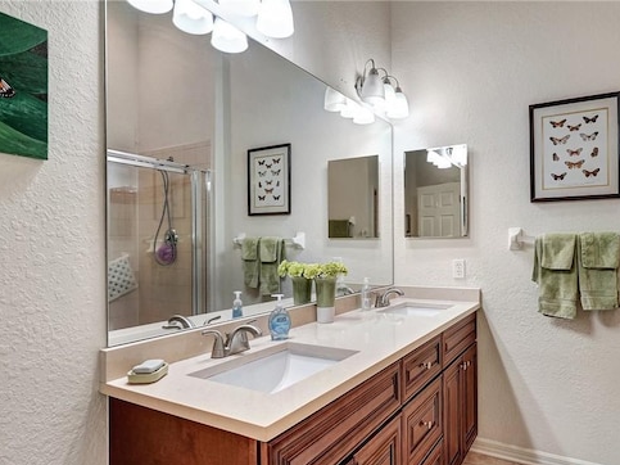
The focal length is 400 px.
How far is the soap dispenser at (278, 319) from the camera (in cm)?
148.4
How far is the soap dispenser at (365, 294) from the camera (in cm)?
217.2
